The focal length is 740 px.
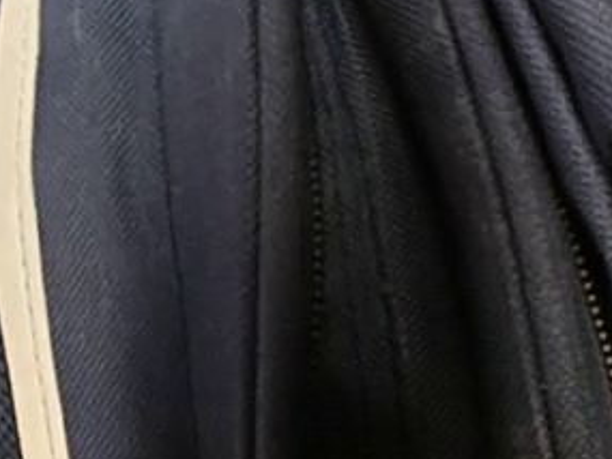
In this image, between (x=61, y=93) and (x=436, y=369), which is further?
(x=61, y=93)

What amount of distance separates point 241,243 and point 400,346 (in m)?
0.02

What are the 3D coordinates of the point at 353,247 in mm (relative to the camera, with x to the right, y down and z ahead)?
(6, 2, 89)

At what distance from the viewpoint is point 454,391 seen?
0.09 meters

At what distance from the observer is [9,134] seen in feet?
0.35

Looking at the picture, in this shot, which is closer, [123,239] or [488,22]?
[488,22]

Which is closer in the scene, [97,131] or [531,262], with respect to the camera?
[531,262]

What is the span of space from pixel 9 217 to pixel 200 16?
43 millimetres

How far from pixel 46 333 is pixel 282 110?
0.05m

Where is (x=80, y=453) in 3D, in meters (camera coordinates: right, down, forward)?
(-0.033, 0.034, 0.104)

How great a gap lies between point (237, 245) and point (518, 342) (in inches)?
1.45

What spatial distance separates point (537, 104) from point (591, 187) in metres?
0.01

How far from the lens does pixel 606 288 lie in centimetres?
7.5

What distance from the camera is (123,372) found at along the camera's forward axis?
4.04 inches

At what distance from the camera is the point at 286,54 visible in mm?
89

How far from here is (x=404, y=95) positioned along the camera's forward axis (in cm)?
8.8

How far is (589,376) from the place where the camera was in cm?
7.5

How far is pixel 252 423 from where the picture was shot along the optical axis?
9.1cm

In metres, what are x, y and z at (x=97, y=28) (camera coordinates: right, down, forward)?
(-0.032, -0.030, 0.106)

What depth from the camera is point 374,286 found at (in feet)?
0.29
